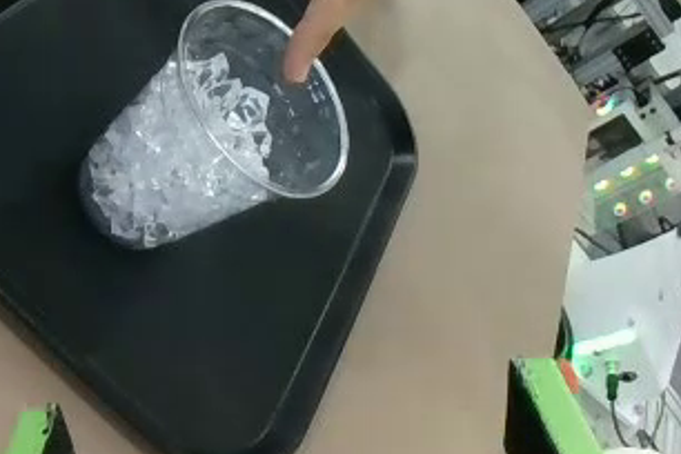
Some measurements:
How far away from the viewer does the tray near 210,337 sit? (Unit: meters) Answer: 0.394 meters
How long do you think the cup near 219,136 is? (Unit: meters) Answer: 0.117 meters
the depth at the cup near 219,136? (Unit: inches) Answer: 12.1 inches
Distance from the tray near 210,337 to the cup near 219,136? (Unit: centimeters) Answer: 13.2 centimeters
